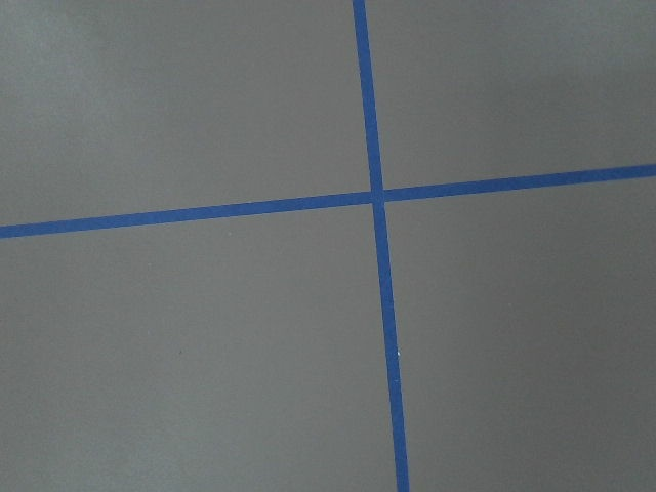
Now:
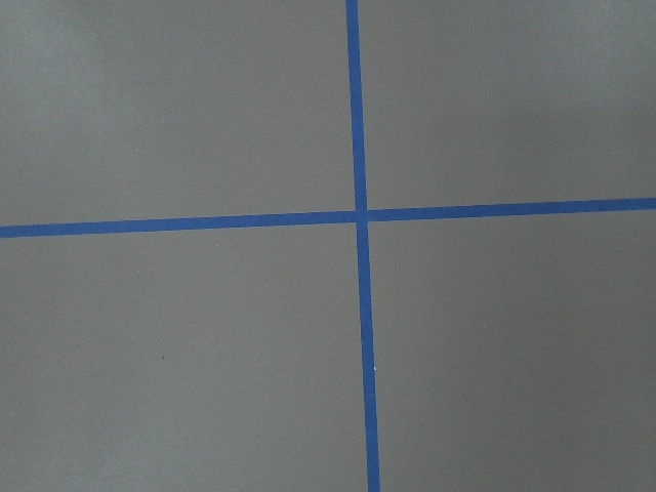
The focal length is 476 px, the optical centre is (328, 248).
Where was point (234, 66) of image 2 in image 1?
[236, 46]
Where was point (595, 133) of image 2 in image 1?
[618, 97]
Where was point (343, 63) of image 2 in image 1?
[351, 36]
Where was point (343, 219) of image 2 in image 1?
[359, 201]
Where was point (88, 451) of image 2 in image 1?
[110, 450]
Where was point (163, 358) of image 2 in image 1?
[181, 352]
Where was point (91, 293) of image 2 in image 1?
[103, 290]
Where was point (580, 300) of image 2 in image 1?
[610, 273]
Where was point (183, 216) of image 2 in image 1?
[193, 206]
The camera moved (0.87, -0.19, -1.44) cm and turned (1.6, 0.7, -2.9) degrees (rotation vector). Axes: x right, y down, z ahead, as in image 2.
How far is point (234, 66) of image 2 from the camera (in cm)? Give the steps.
Same point in image 1: (236, 46)
Lens distortion: small
Without the rotation = (236, 46) rotated by (-1.6, -0.7, 2.9) degrees = (241, 57)
Parallax in y = 57 - 66 = -9 px, too small to triangulate
Depth: about 41.1 cm
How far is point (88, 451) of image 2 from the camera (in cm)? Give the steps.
Same point in image 1: (110, 450)
Lens distortion: small
Without the rotation = (110, 450) rotated by (-1.6, -0.7, 2.9) degrees = (90, 455)
Parallax in y = 455 - 451 = 4 px, too small to triangulate
Depth: about 40.4 cm
